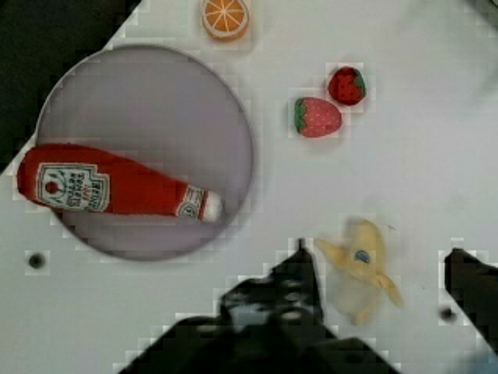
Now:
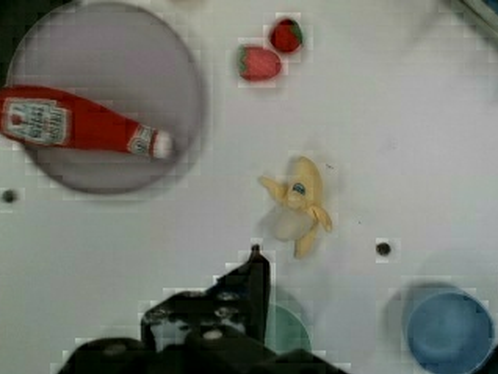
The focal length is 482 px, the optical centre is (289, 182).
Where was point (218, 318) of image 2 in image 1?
on the gripper
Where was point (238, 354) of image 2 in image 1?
on the gripper
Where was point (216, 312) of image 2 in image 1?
on the gripper
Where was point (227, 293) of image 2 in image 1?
on the gripper
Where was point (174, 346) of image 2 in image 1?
on the gripper
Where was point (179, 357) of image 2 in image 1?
on the gripper
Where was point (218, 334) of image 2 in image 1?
on the gripper
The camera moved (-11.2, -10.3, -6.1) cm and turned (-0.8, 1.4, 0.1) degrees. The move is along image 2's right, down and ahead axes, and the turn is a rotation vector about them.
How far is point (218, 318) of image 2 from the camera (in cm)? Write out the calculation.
In image 1: it moves with the camera, so can't triangulate
Depth by eye: about 11.0 cm
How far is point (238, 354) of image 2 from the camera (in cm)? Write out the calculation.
In image 1: it moves with the camera, so can't triangulate
Depth by eye: about 9.5 cm
